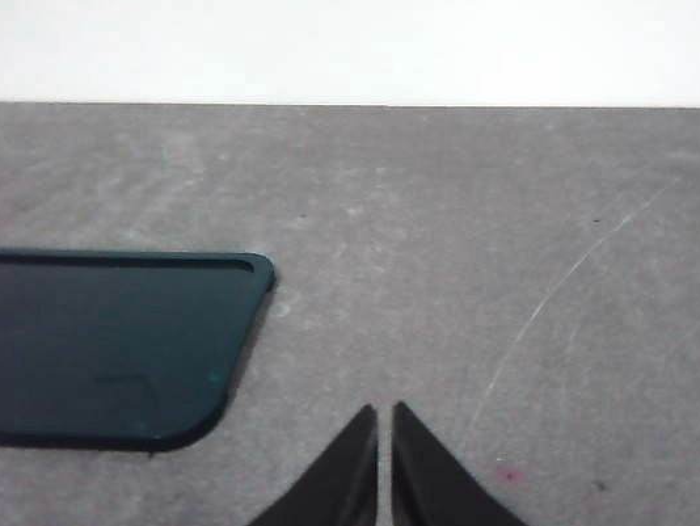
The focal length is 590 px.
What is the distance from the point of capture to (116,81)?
2.366ft

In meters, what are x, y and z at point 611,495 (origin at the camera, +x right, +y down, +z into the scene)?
(0.108, 0.096, 0.237)

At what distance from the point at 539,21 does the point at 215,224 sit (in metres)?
0.42

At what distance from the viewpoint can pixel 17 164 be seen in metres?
0.57

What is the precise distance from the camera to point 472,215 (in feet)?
1.50

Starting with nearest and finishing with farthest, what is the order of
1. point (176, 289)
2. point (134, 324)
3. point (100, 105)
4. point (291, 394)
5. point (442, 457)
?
point (442, 457)
point (291, 394)
point (134, 324)
point (176, 289)
point (100, 105)

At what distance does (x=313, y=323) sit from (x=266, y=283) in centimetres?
4.6

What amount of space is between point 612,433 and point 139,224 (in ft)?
1.18

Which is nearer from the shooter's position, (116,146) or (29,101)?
(116,146)

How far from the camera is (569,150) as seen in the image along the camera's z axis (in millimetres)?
566

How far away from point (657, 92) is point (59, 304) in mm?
632

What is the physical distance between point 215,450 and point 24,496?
0.256 ft

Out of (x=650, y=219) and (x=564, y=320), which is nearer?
(x=564, y=320)

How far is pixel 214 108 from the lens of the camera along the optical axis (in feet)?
2.33

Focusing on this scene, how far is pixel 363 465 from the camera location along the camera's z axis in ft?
0.31

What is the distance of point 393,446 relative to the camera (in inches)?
4.15

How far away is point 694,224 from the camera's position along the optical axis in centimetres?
43.1

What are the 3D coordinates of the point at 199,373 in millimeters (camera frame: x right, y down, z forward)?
(-77, 57, 309)

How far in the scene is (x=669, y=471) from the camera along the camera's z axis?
245 mm

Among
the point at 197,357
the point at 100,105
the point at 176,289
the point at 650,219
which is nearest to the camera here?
the point at 197,357

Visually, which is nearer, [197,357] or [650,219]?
[197,357]

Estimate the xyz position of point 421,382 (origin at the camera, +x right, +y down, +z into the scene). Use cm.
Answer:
(3.7, 6.2, 30.1)

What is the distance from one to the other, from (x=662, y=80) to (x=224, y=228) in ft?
1.69
